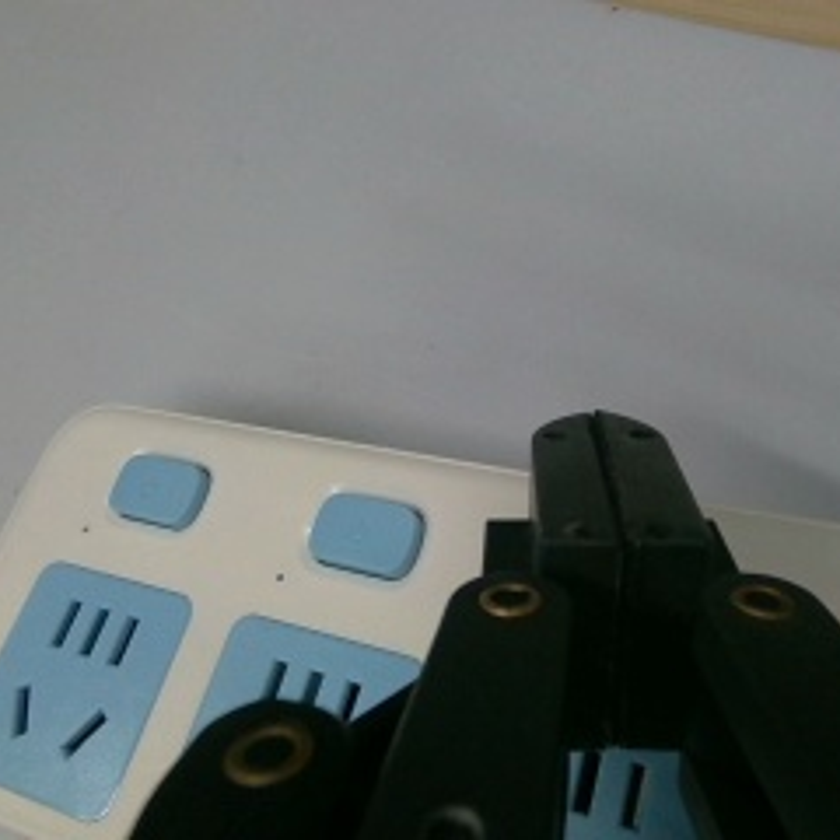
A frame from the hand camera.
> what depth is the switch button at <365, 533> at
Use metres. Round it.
0.12 metres
